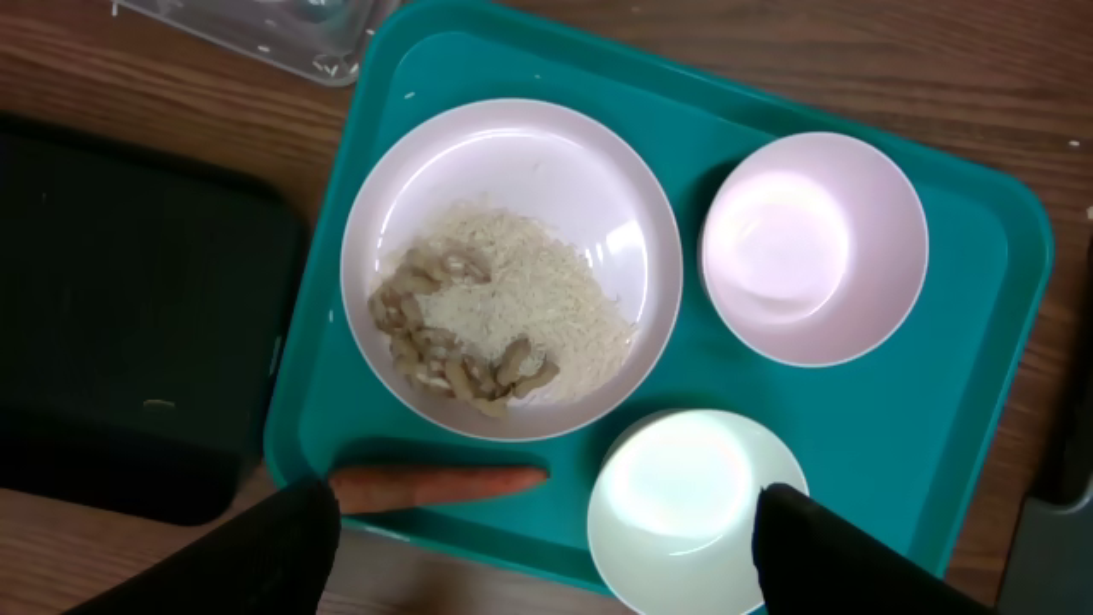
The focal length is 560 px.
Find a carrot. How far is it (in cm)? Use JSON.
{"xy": [381, 487], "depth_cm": 30.1}
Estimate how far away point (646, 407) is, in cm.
33.1
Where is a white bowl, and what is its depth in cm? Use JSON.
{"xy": [521, 152], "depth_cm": 31.0}
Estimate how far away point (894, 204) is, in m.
0.288
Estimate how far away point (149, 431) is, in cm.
31.8
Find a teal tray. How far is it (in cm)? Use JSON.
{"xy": [882, 419], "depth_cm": 33.9}
